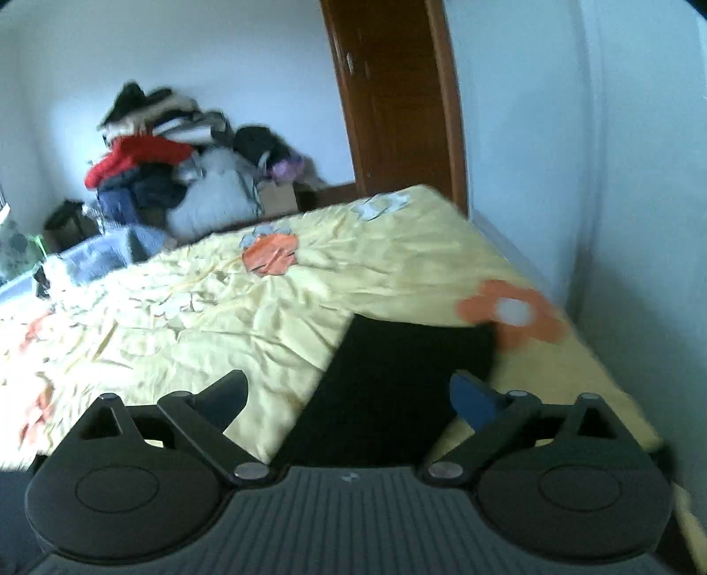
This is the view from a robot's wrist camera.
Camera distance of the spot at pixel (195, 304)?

Around 39.5 cm

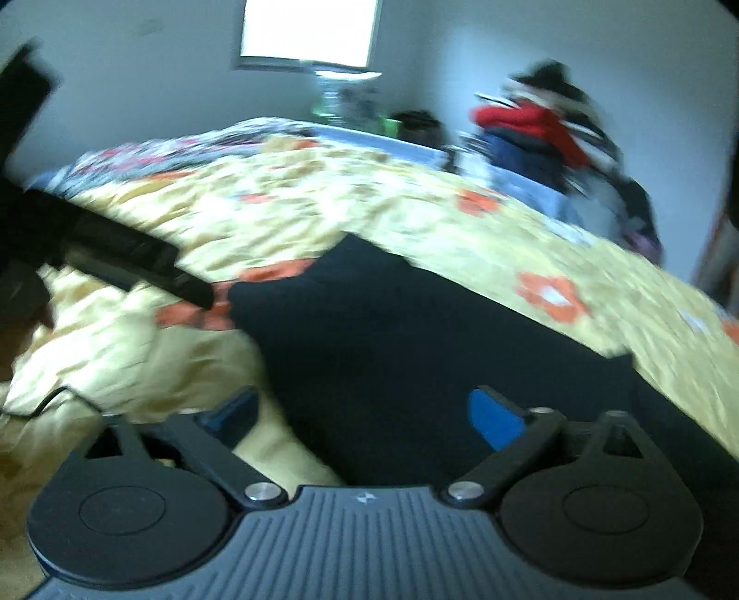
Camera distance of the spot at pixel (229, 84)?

Around 169.0 cm

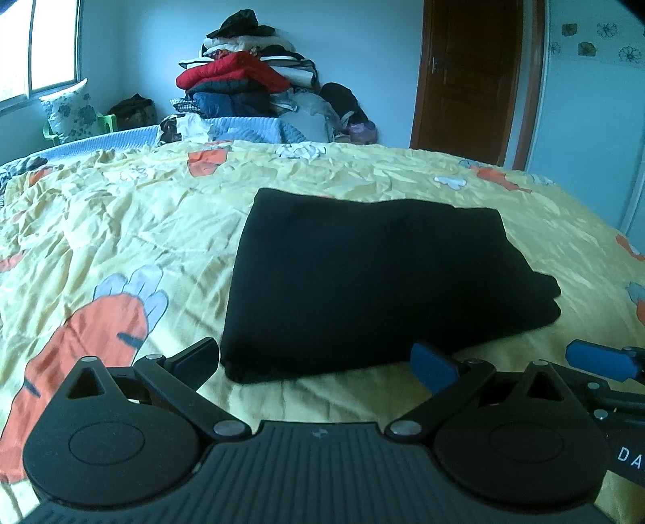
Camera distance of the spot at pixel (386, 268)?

Around 22.3 cm

